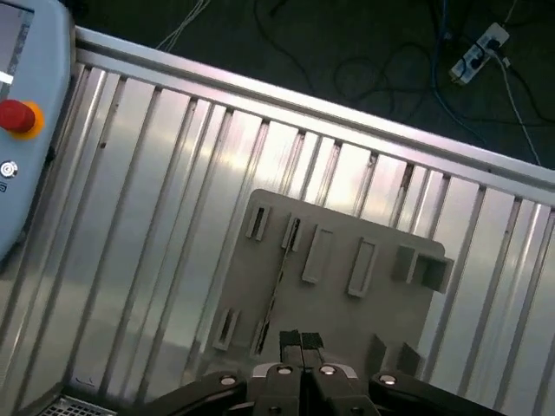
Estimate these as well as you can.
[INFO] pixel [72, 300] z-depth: 36 centimetres.
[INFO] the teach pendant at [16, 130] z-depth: 31 centimetres.
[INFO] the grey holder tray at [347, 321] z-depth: 35 centimetres.
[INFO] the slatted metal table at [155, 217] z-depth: 36 centimetres.
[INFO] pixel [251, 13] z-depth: 119 centimetres.
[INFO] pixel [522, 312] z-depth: 36 centimetres.
